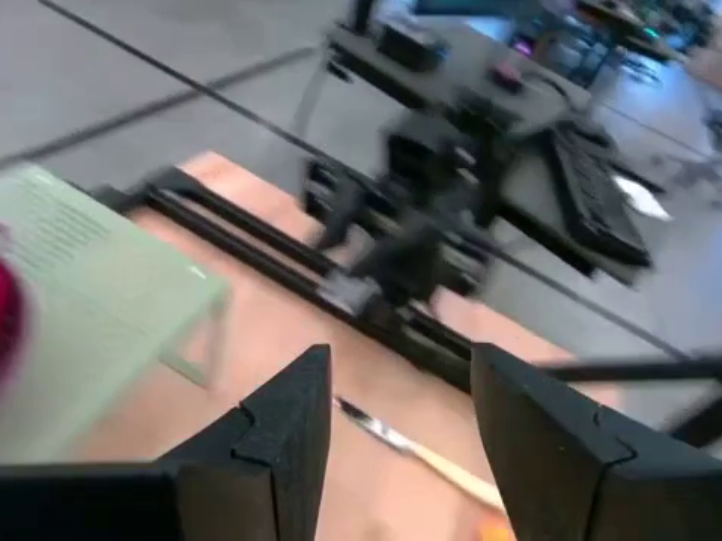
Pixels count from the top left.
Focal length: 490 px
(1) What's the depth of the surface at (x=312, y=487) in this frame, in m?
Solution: Roughly 0.082 metres.
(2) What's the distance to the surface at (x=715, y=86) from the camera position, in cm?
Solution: Roughly 439.9 centimetres.
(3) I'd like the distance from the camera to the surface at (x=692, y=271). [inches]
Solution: Roughly 110.9 inches.
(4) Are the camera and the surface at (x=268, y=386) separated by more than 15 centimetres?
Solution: No.
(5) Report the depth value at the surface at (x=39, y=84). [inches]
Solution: Roughly 85.5 inches.
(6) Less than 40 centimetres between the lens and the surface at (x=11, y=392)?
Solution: Yes.
